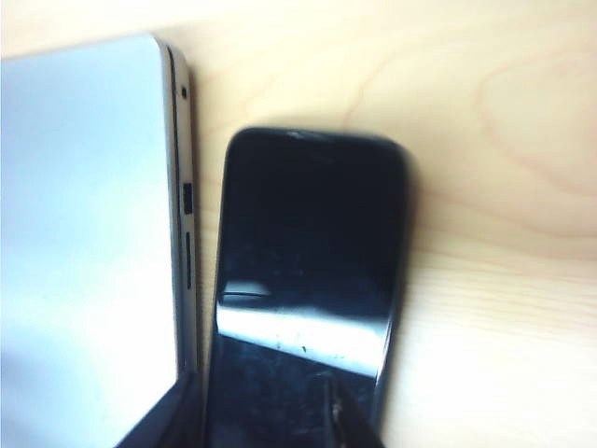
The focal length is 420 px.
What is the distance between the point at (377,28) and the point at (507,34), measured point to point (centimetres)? 4.3 cm
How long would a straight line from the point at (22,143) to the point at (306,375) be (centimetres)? 17.9 cm
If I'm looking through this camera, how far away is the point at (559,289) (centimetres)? 14.1 cm
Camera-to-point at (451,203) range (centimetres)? 15.1 cm
